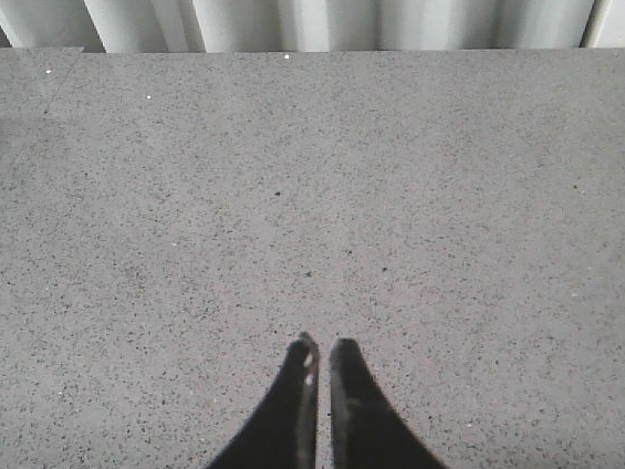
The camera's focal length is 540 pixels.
depth reading for the surface at (148, 427)	0.365 meters
dist the surface at (604, 144) to the surface at (533, 204)	0.100 meters
camera depth of the surface at (604, 144)	0.485 meters
depth reading for the surface at (332, 56)	0.605 meters
